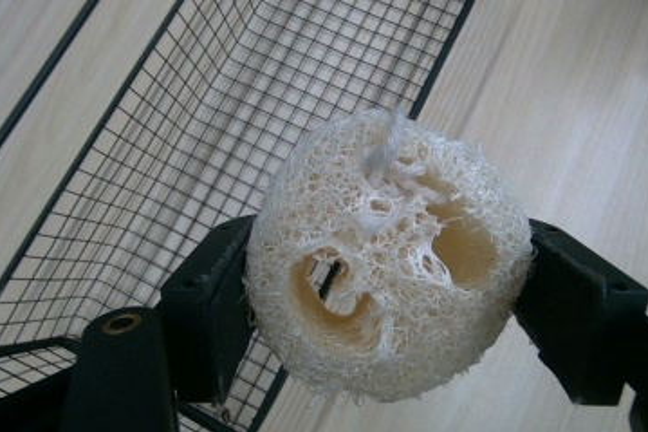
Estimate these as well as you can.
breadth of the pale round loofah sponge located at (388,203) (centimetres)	5
